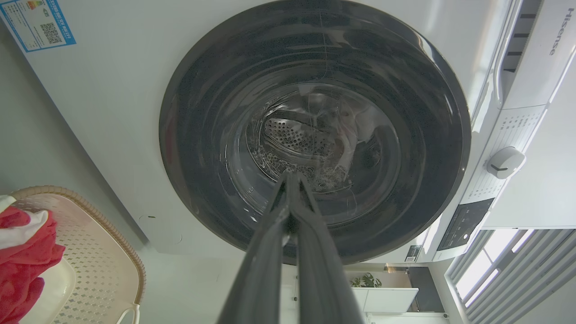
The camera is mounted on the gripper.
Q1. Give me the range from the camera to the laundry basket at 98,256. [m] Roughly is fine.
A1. Roughly 0.39 metres

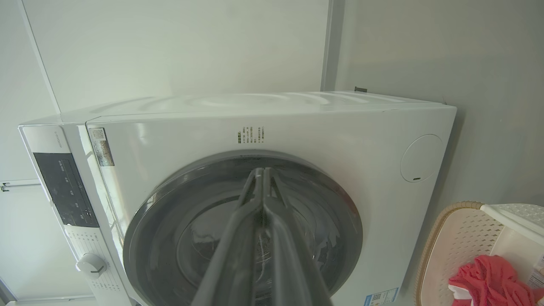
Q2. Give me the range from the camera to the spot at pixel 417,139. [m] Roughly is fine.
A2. Roughly 0.33 metres

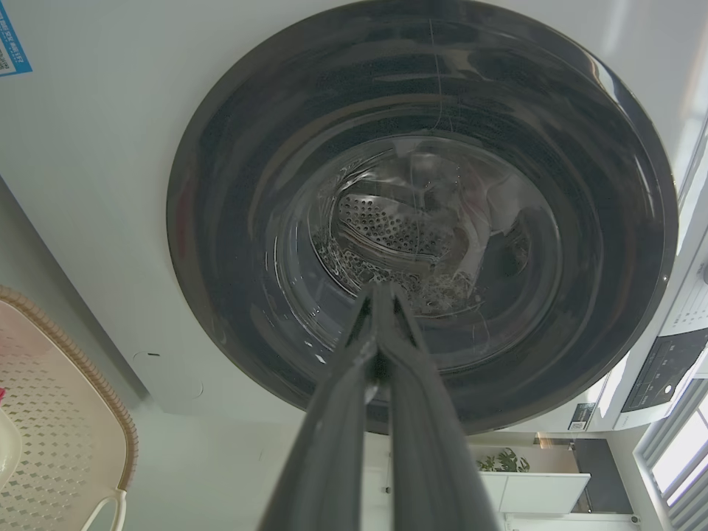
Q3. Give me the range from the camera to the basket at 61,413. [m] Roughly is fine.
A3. Roughly 0.41 metres

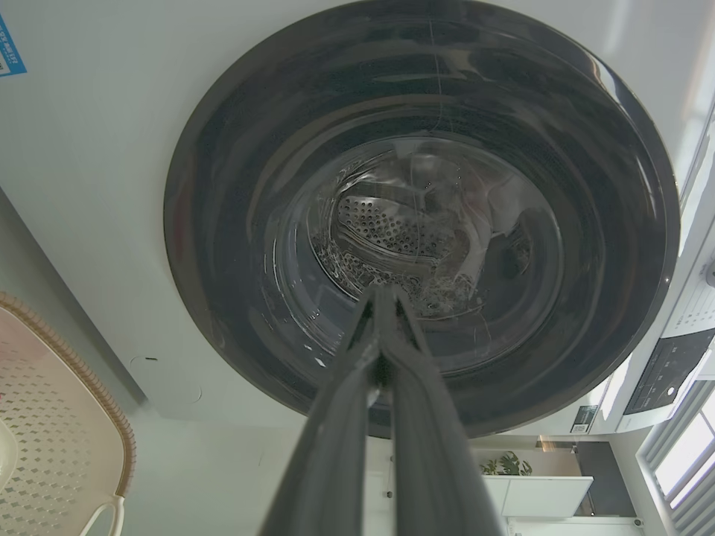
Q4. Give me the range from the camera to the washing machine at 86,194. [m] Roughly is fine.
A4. Roughly 0.36 metres

